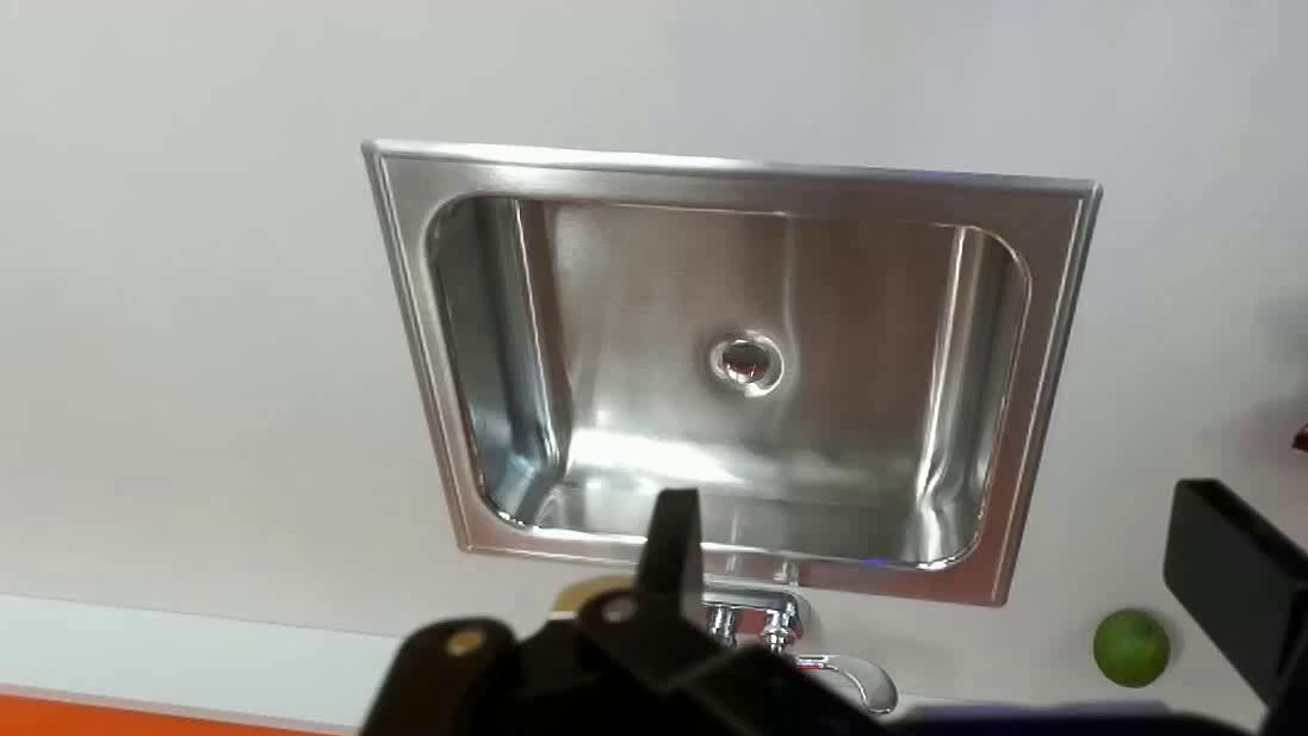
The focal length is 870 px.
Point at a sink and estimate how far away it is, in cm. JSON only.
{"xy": [1031, 394], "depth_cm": 62.0}
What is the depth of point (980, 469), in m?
0.69
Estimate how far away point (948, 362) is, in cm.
71.6
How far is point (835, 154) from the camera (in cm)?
54.7
